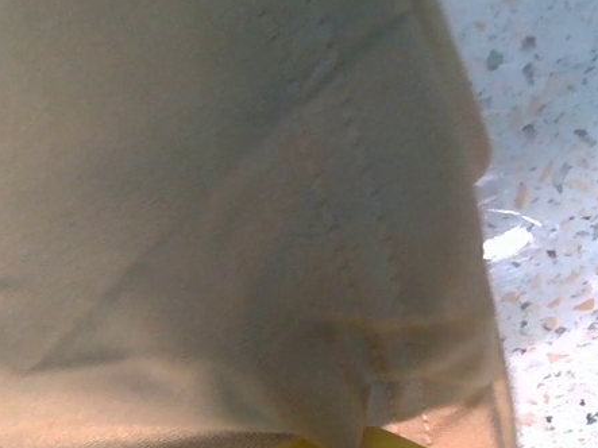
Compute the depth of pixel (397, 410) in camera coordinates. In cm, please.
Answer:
9.2 cm
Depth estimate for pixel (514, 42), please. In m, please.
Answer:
0.068 m
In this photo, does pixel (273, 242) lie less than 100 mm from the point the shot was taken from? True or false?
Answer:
true
